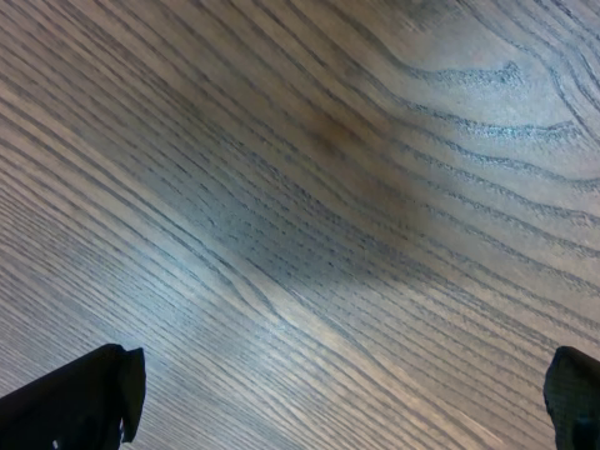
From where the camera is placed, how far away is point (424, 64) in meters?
0.134

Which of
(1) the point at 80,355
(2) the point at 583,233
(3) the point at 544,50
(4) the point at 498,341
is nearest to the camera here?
(3) the point at 544,50

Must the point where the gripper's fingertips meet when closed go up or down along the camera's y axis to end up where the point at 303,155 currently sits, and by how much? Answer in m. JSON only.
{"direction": "up", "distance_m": 0.060}

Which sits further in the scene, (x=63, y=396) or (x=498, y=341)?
(x=498, y=341)

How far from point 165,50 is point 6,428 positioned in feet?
0.403

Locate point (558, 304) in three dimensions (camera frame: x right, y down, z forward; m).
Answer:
(0.107, 0.033, 0.160)

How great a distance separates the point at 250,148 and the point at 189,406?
0.452 feet

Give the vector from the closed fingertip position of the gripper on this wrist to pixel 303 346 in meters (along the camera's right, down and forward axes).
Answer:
(-0.004, 0.022, 0.090)

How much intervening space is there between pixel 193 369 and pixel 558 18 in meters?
0.205

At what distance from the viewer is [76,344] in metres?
0.202

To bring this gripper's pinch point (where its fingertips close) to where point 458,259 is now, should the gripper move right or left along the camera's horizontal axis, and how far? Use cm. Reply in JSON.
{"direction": "right", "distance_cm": 5.8}

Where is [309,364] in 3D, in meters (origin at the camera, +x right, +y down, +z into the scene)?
(0.005, 0.065, 0.188)

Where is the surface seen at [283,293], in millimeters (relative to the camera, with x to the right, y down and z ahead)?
(-7, 29, 176)

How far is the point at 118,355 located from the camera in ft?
0.303

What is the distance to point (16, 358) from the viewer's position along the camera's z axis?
21.1 cm

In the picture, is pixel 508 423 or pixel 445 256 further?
pixel 508 423

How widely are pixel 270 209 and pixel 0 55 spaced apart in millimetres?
112

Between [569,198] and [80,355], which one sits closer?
[569,198]

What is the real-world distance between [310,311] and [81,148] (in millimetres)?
113

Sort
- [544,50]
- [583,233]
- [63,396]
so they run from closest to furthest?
[63,396], [544,50], [583,233]

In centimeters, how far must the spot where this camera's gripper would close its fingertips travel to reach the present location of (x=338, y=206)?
7.5

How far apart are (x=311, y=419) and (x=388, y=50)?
171 millimetres

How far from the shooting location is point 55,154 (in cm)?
16.6

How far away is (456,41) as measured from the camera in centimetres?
13.0

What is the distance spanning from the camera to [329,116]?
14.5 cm

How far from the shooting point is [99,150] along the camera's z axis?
0.535 feet

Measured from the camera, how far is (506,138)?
139 mm
